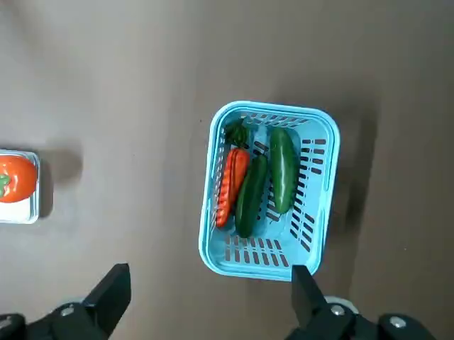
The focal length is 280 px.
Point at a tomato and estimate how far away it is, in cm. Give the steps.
Position in the image: (16, 179)
Edges: (18, 156), (18, 200)
Apparent size = 200 - 156 = 44 px
Actual size ≈ 8.0 cm
Distance = focal length * actual size / apparent size = 280 * 8.0 / 44 = 50.9 cm
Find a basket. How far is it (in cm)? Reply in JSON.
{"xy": [269, 188], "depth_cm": 57.8}
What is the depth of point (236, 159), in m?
0.528
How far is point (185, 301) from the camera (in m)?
0.604
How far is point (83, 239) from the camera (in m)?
0.585
